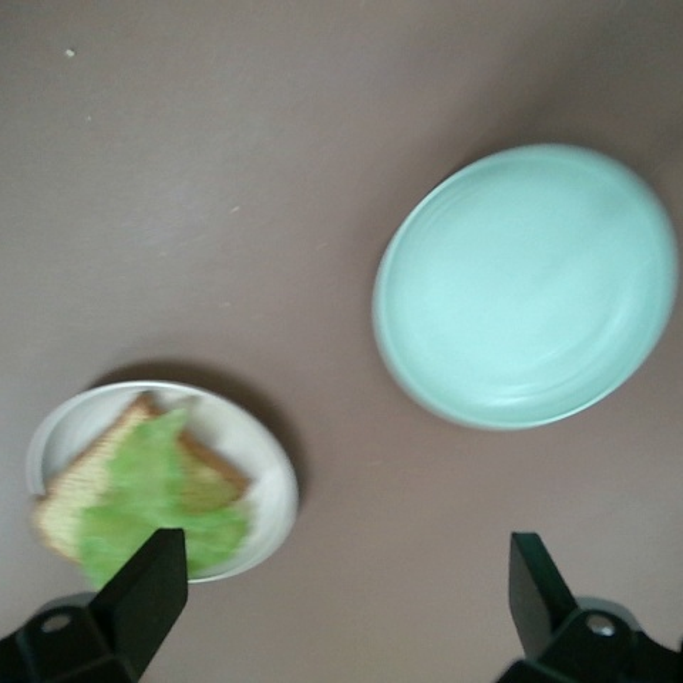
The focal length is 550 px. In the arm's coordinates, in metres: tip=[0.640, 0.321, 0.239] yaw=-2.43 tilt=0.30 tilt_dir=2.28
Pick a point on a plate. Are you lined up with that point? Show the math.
Plate: pixel (527, 281)
Going straight down, the gripper lands at: (371, 286)
Offset right in the image ≈ 0.110 m
Offset up in the image ≈ 0.005 m
Image right, in the arm's axes = (cos(yaw), sin(yaw)) = (cos(-2.43), sin(-2.43)) = (-0.757, -0.653)
Image up, in the arm's axes = (-sin(yaw), cos(yaw)) = (0.653, -0.757)
Move = offset right × image right + offset up × image up = 0.110 × (-0.757, -0.653) + 0.005 × (0.653, -0.757) = (-0.080, -0.076) m
Goal = tip + move = (0.640, 0.321) + (-0.080, -0.076) = (0.560, 0.245) m
Distance to move = √((-0.080)² + (-0.076)²) = 0.110 m
Lined up (within 0.02 m)? 0.110 ≥ 0.02, so no
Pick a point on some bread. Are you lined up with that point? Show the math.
Bread: pixel (81, 484)
Going straight down, the gripper lands at: (371, 286)
Offset right in the image ≈ -0.220 m
Offset up in the image ≈ -0.142 m
Image right, in the arm's axes = (cos(yaw), sin(yaw)) = (cos(-2.43), sin(-2.43)) = (-0.757, -0.653)
Image up, in the arm's axes = (-sin(yaw), cos(yaw)) = (0.653, -0.757)
Move = offset right × image right + offset up × image up = -0.220 × (-0.757, -0.653) + (-0.142) × (0.653, -0.757) = (0.074, 0.251) m
Goal = tip + move = (0.640, 0.321) + (0.074, 0.251) = (0.714, 0.572) m
Distance to move = √(0.074² + 0.251²) = 0.262 m
Lined up (within 0.02 m)? 0.262 ≥ 0.02, so no
